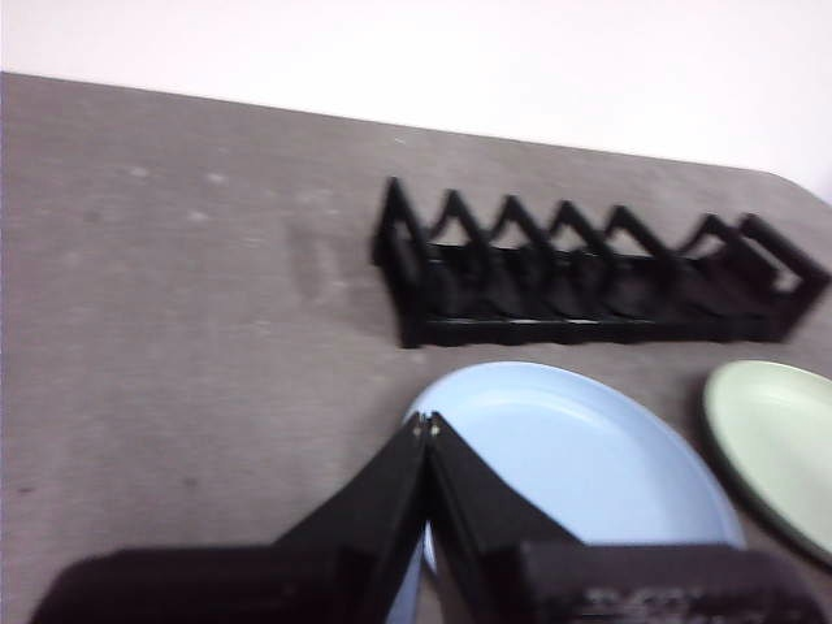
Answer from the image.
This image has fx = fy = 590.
The forward distance from the fingertips along the gripper's pointing direction to the rack at (585, 278) is 0.370 m.
Lining the jaws up with the blue plate at (585, 455) requires a translation of 0.104 m to the right and 0.150 m down.
The forward offset of the green plate at (780, 443) from the gripper's fingertips along the gripper's pointing direction is 0.274 m.
The forward offset of the blue plate at (585, 455) from the gripper's fingertips along the gripper's pointing direction is 0.214 m.
The gripper's vertical error to the green plate at (780, 443), expressed in its own frame, is 0.180 m down.
The left/right gap between the gripper fingers and the green plate at (780, 443) measures 0.270 m to the right.
Centering the tool tip on the rack at (585, 278) calls for a sideways translation of 0.137 m to the right.
